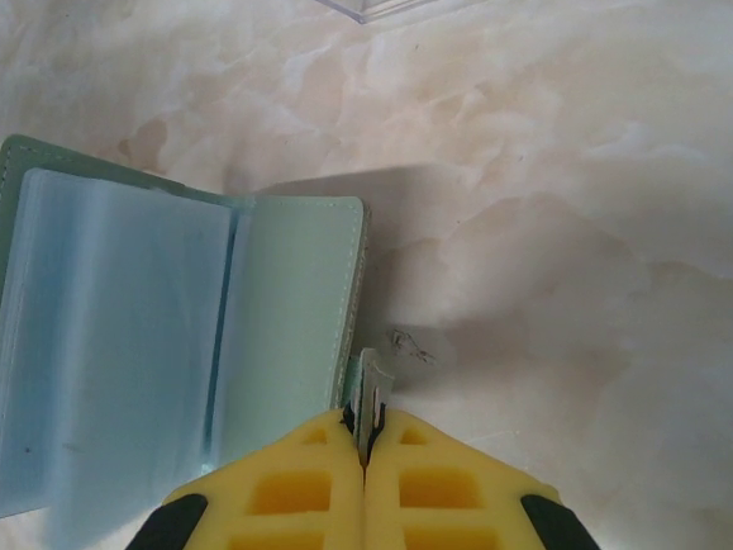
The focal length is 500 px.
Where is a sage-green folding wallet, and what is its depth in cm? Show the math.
Position in the image: (156, 326)
Edges: (121, 521), (183, 186)
Apparent span = √((183 − 121)² + (521 − 186)²) = 341 px
Actual span ≈ 10.5 cm
Depth = focal length × actual span / apparent span = 500 × 10.5 / 341 = 15.4 cm
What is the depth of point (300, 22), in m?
0.177
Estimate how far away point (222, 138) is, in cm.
19.5
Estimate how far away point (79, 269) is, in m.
0.135
